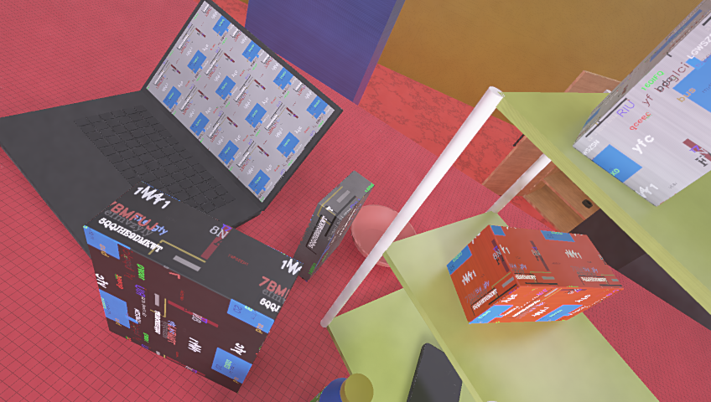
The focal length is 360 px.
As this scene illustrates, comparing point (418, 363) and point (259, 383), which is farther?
point (418, 363)

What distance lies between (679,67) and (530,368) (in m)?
0.287

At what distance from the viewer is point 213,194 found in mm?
590

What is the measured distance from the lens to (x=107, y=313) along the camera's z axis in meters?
0.391

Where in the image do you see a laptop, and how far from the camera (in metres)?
[179,131], 0.654 metres

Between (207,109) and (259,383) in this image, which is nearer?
(259,383)

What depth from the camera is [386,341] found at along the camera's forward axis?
1.769 ft

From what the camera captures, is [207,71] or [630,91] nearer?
[630,91]

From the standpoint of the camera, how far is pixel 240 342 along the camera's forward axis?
0.335 m

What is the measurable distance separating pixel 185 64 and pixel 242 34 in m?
0.124

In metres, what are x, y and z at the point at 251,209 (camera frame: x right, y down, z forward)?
(-0.171, 0.015, 0.600)

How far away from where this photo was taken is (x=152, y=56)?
0.781 meters

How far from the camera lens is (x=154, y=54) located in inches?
31.02

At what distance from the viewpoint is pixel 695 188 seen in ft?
0.920

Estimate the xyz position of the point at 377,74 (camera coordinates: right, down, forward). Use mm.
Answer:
(160, -913, 2611)

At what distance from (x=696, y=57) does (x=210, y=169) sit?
23.94 inches

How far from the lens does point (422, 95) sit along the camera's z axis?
266.2cm

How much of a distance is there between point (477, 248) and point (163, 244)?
0.942ft

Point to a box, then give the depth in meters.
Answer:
(331, 222), 0.465 meters
